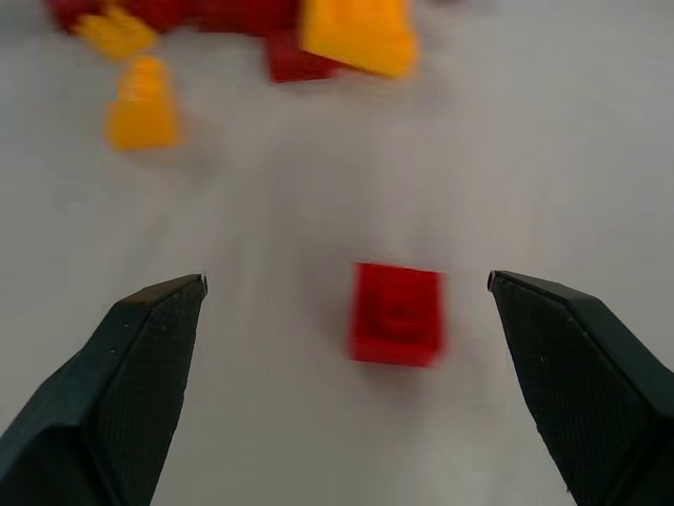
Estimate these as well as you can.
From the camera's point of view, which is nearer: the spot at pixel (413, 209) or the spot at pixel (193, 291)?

the spot at pixel (193, 291)

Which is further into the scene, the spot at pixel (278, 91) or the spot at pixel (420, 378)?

the spot at pixel (278, 91)

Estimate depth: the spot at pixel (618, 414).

61 mm

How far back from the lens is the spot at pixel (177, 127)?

221 mm

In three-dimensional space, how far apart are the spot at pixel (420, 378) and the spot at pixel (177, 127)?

176 mm

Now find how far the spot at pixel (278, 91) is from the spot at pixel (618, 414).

226 mm

